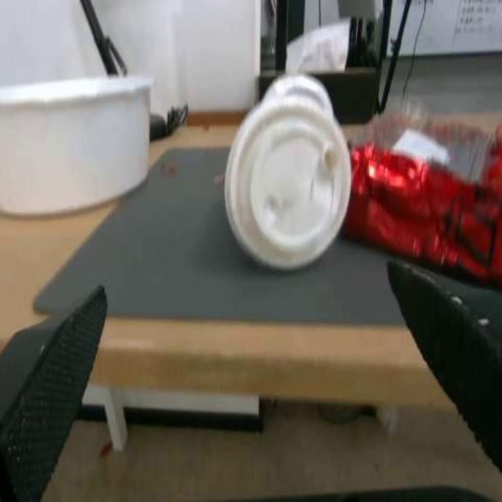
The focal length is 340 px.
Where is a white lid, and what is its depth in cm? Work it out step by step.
Position in the image: (287, 182)
Endpoints: (224, 182), (350, 182)
Span in pixels = 350 − 224 = 126 px
True span ≈ 8.7 cm
Depth = focal length × true span ÷ span in pixels = 340 × 8.7 ÷ 126 = 23.5 cm
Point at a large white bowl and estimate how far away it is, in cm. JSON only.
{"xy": [55, 147], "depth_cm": 32.9}
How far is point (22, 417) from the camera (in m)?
0.07
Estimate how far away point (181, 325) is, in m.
0.21
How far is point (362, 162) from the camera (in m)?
0.26
